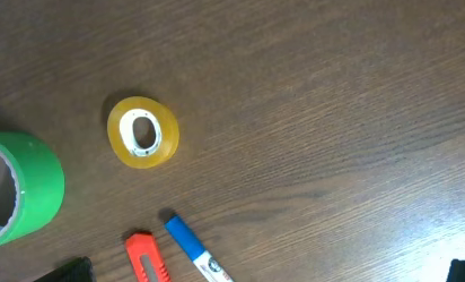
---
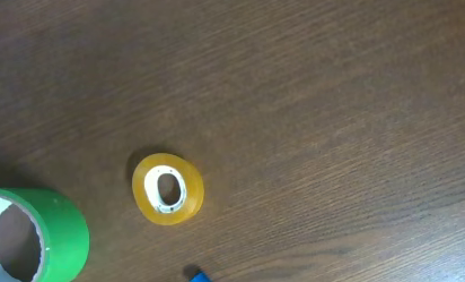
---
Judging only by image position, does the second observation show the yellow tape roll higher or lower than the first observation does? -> Lower.
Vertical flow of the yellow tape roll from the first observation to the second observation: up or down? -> Down.
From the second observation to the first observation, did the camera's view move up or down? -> Down.
